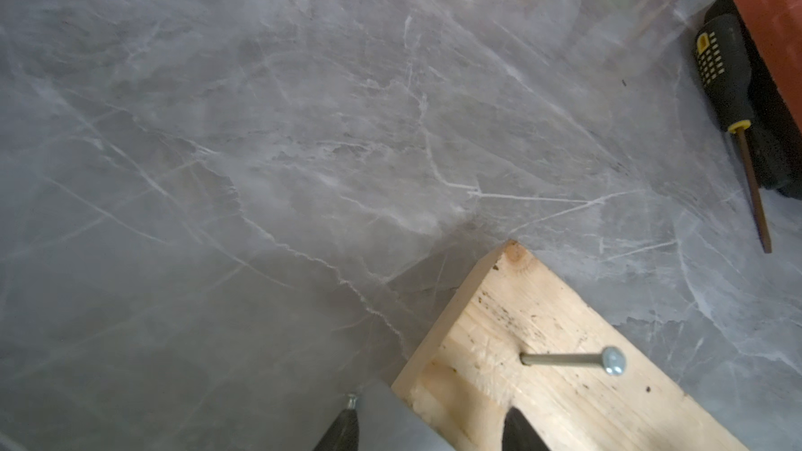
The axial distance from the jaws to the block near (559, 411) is 18 millimetres.
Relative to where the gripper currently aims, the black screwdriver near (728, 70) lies 247 millimetres right and 104 millimetres up.
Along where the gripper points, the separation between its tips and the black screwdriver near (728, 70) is 225 millimetres.
